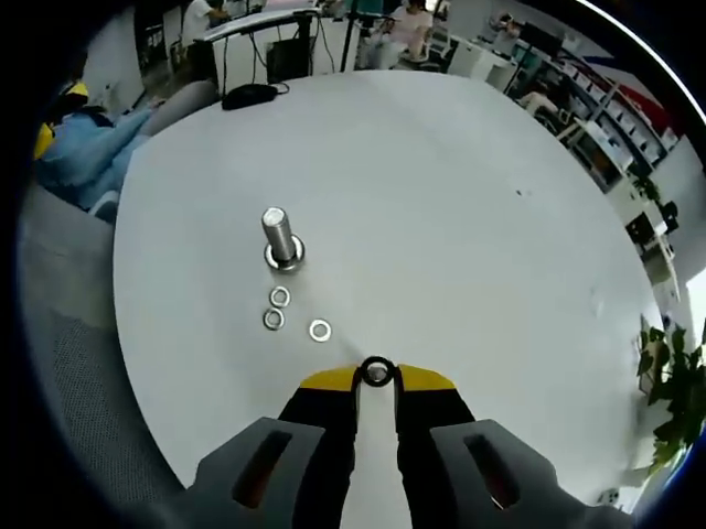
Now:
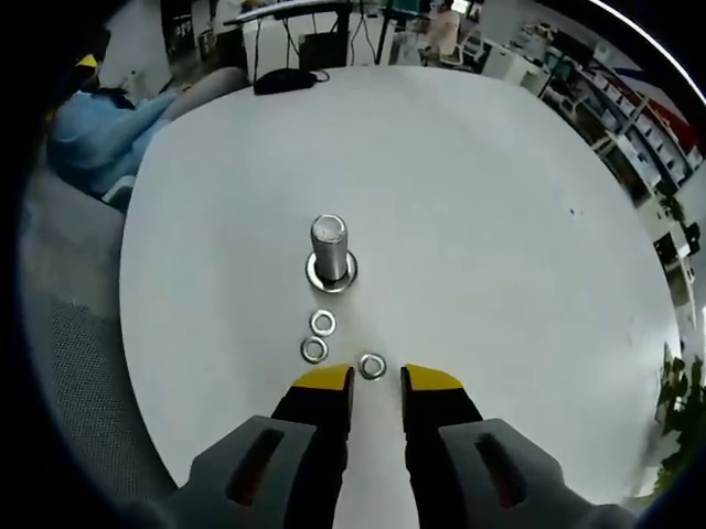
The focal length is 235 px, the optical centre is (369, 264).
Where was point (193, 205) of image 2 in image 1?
[175, 211]
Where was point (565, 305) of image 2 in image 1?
[511, 278]
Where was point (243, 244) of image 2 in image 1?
[216, 239]
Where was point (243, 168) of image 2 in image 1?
[215, 177]
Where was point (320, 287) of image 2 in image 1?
[276, 266]
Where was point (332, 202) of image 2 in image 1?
[287, 200]
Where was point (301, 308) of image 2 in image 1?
[263, 286]
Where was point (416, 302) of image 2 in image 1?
[356, 277]
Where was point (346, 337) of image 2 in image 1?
[300, 308]
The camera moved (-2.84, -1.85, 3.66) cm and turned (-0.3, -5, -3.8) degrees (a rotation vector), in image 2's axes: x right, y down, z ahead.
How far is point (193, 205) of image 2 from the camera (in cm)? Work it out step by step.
Match in image 1: (175, 211)
Lens distortion: too large to triangulate
Estimated depth: about 18.5 cm
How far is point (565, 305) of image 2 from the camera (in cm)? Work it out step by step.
Match in image 1: (511, 278)
Lens distortion: too large to triangulate
Estimated depth: about 18.4 cm
